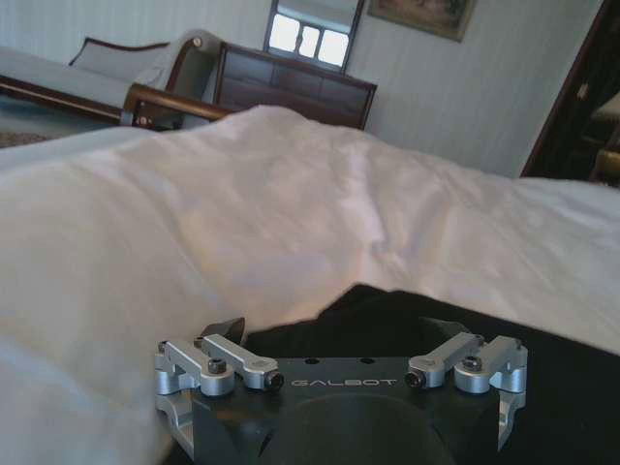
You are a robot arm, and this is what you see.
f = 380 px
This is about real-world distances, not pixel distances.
d(the spot at (486, 203), the spot at (33, 348)) - 0.77 m.
the spot at (538, 110) depth estimate - 3.28 m.
camera-to-spot at (486, 203) distance - 0.75 m.
farther object (the spot at (141, 101) | the spot at (430, 56)) - The spot at (430, 56).
the spot at (33, 348) depth from viewpoint - 0.13 m.
deeper of the spot at (558, 210) and the spot at (463, 86) - The spot at (463, 86).
